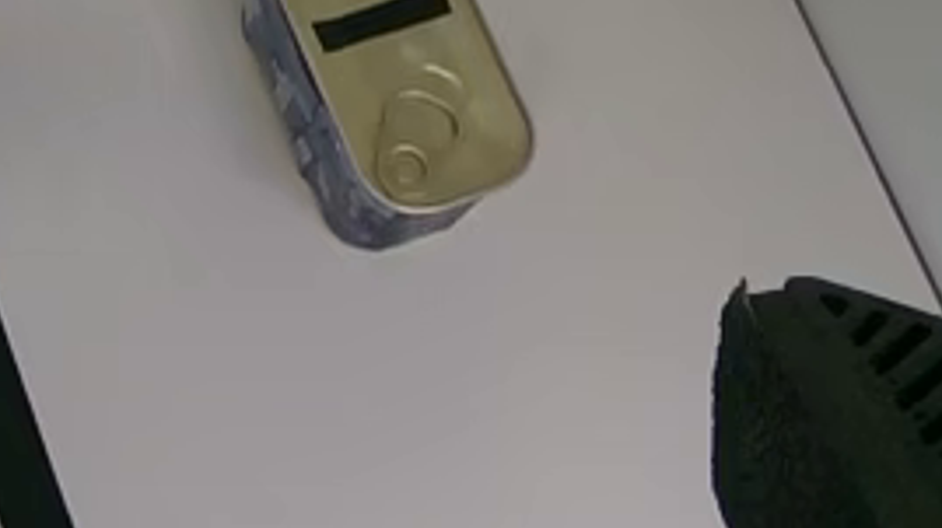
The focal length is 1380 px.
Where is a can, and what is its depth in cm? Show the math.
Position in the image: (362, 22)
Endpoints: (279, 104), (481, 18)
Apparent size = sqrt((481 - 279)^2 + (104 - 18)^2) = 220 px
Physical size ≈ 6.5 cm
Depth = focal length * physical size / apparent size = 1380 * 6.5 / 220 = 40.8 cm
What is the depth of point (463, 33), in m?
0.402
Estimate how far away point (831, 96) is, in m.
0.490
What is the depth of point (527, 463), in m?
0.415
